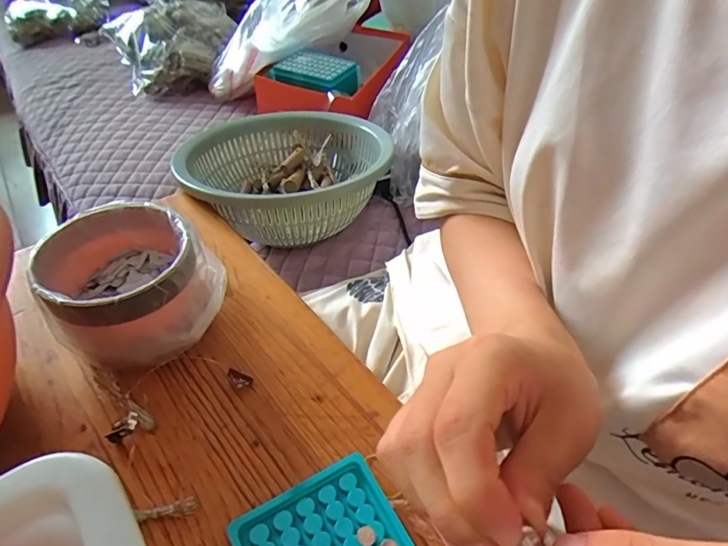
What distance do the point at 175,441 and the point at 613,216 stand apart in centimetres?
31.6

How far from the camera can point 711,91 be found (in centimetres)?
16.6

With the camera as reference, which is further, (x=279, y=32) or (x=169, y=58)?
(x=169, y=58)

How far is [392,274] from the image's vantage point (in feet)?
1.500

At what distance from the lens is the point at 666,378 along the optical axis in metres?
0.191

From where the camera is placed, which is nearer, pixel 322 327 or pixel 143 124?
pixel 322 327

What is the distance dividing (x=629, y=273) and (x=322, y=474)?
0.734ft

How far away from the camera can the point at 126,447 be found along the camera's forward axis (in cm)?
32.2

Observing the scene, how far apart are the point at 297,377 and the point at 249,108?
65.5cm

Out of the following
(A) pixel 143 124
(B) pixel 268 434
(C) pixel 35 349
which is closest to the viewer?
(B) pixel 268 434

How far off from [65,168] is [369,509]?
752 mm

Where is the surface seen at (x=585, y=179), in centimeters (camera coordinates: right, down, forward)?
(10.5, -4.4, 21.3)

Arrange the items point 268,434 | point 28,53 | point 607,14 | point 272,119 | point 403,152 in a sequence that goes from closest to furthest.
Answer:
1. point 607,14
2. point 268,434
3. point 403,152
4. point 272,119
5. point 28,53

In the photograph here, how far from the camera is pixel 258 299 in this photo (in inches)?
16.69

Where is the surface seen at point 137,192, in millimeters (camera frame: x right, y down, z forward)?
(-343, -122, 681)

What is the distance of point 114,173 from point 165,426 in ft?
1.734

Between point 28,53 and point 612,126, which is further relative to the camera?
point 28,53

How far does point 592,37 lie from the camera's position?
0.649ft

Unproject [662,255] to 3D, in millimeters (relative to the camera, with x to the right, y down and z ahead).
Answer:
(129, -8, 195)

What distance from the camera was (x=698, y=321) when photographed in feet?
0.625

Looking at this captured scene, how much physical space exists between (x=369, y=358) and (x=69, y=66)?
0.977 metres

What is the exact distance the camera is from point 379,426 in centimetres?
34.2

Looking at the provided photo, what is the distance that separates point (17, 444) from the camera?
0.317 m
